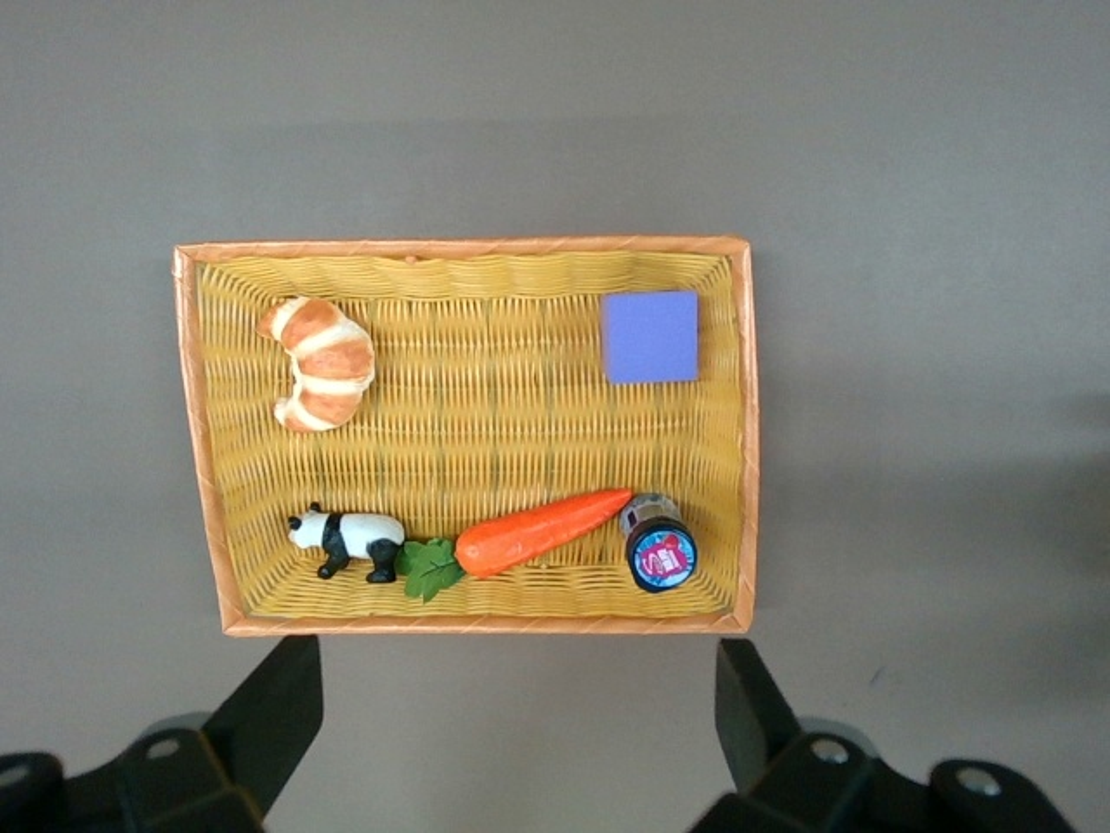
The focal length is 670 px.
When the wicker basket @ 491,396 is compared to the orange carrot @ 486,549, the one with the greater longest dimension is the wicker basket.
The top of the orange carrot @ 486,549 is 4.4 cm above the work surface.
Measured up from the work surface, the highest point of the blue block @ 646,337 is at 7.2 cm.
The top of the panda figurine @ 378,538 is 4.2 cm above the work surface.
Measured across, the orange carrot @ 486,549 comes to 3.3 cm.
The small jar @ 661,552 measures 4.3 cm across.
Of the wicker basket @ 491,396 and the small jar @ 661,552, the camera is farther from the wicker basket.
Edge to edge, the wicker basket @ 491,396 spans 27.6 cm.
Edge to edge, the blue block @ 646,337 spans 6.5 cm.
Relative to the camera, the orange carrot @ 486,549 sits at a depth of 51.0 cm.
